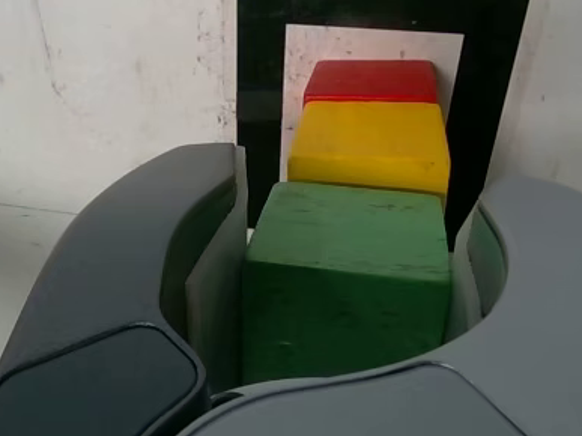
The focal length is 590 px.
The spot at pixel (x=557, y=121) and the green cube at (x=348, y=283) are 14.3 cm apart.
In camera coordinates, the green cube at (x=348, y=283) has a depth of 11.2 cm.
Measured point to point, the spot at pixel (x=483, y=93) and the spot at pixel (x=369, y=173) are 8.8 cm apart.
In this photo, of the spot at pixel (x=57, y=411) and the spot at pixel (x=286, y=269), the one closer to the camera is the spot at pixel (x=57, y=411).
In camera coordinates, the spot at pixel (x=369, y=173) has a depth of 15.1 cm.
Measured in 3D, the distance from the spot at pixel (x=546, y=41) to the spot at pixel (x=84, y=414) is 19.5 cm.
Between the spot at pixel (x=84, y=414) and the spot at pixel (x=483, y=93), the one closer to the camera is the spot at pixel (x=84, y=414).
The camera's distance to the spot at pixel (x=557, y=121) comes out to 21.8 cm.
